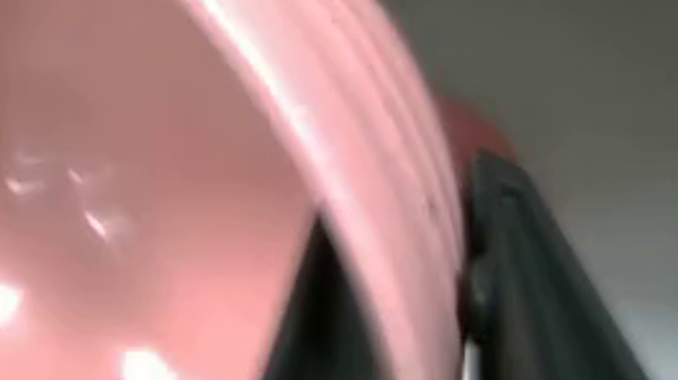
Operator: Tell me the distance between the camera and the spot at pixel [183, 173].
[1] 6in
[2] 11in
[3] 17in
Robot: 1
Operator: what depth is the spot at pixel [6, 178] at
[1] 7in
[2] 4in
[3] 12in
[4] 2in
Robot: 1
Operator: In this picture, how far from the camera is the spot at pixel [68, 222]?
[1] 4in
[2] 7in
Robot: 2
Operator: Tell me how far into the scene the spot at pixel [209, 206] sits, measured from the camera.
[1] 6in
[2] 4in
Robot: 1
Operator: What distance separates the spot at pixel [150, 219] from the camera?
[1] 10in
[2] 7in
[3] 4in
Robot: 2
Operator: From the camera's point of view, is the spot at pixel [127, 101] more than 10in away?
[1] No
[2] Yes
Robot: 1
Operator: How far is the spot at pixel [252, 234] from the spot at pixel [150, 219]?
Robot: 1in
